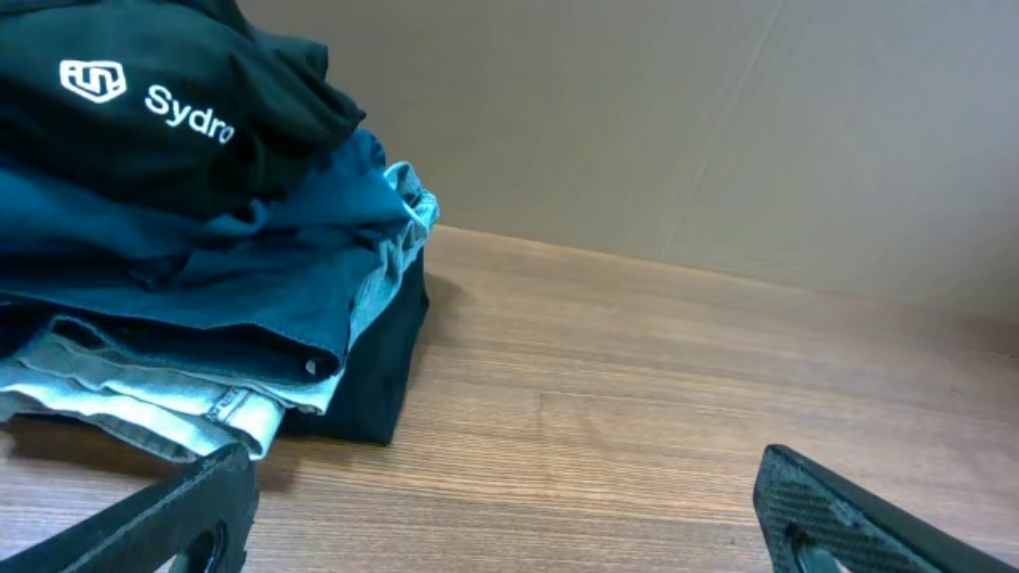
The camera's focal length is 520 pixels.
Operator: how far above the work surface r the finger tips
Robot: Roughly 177 millimetres
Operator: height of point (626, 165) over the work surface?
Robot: Roughly 113 millimetres
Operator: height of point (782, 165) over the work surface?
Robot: Roughly 150 millimetres
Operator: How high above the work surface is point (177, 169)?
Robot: Roughly 154 millimetres
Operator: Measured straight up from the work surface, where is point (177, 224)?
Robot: Roughly 121 millimetres
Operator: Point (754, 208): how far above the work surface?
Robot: Roughly 92 millimetres
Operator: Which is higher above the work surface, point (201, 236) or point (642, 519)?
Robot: Point (201, 236)
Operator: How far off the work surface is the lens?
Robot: Roughly 251 millimetres
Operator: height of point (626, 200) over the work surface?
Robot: Roughly 71 millimetres
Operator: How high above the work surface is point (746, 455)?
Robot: Roughly 0 millimetres
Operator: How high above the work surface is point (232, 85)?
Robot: Roughly 188 millimetres
